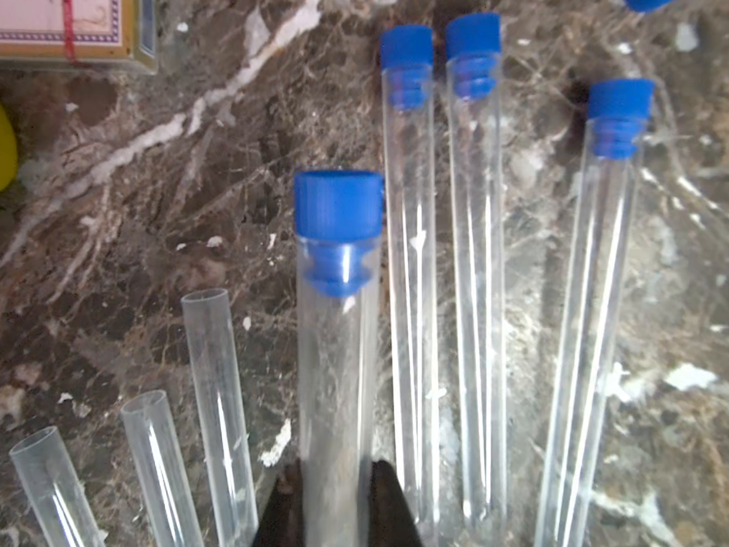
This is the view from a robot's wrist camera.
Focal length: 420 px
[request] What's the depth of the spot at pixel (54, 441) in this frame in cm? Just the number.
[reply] 15.0
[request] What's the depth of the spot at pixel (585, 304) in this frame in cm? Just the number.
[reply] 14.9
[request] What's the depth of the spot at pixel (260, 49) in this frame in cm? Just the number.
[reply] 13.2
